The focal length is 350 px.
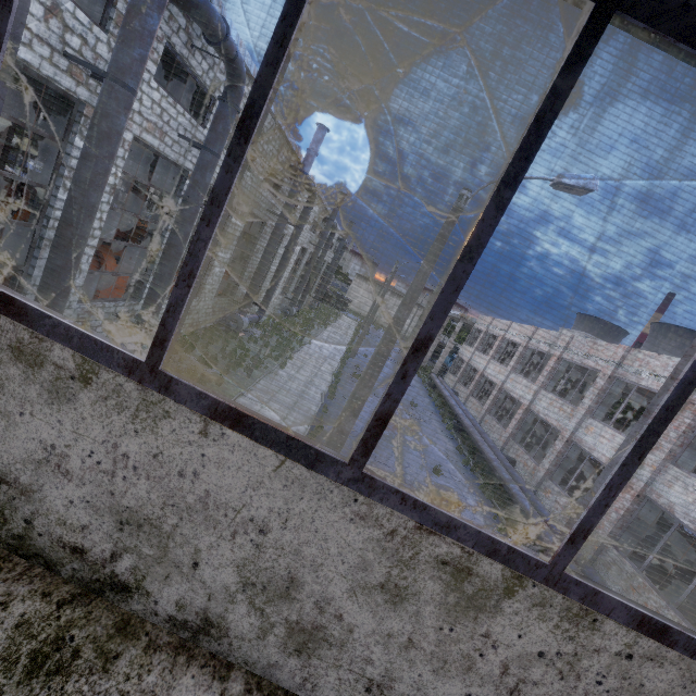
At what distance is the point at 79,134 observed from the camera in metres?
8.06

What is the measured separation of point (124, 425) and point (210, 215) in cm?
72

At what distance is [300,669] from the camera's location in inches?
48.2

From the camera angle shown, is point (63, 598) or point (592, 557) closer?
point (63, 598)

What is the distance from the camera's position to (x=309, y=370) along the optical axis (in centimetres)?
2162

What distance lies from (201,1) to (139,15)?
2.16 m

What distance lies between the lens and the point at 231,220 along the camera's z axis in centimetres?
1688

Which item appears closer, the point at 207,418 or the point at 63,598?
the point at 207,418

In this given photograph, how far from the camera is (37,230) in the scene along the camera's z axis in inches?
328

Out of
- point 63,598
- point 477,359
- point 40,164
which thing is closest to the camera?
point 63,598

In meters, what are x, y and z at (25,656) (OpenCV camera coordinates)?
(-0.94, 0.90, 1.01)

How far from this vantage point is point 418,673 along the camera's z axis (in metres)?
1.19

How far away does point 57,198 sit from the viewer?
325 inches

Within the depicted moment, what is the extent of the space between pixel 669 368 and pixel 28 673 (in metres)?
18.2

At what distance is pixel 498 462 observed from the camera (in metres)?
17.6

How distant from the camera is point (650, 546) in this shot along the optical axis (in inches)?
661

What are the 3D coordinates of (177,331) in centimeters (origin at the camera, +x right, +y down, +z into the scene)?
(-53, -5, 109)

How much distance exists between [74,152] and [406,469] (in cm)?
1485

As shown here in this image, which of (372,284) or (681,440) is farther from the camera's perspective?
(372,284)

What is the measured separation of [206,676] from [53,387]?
42.7 inches

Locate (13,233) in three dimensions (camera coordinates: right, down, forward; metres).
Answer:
(-11.04, -3.79, 11.49)

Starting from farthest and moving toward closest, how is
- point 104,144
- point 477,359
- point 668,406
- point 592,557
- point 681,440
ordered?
1. point 477,359
2. point 592,557
3. point 681,440
4. point 104,144
5. point 668,406

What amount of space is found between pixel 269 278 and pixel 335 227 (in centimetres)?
1201
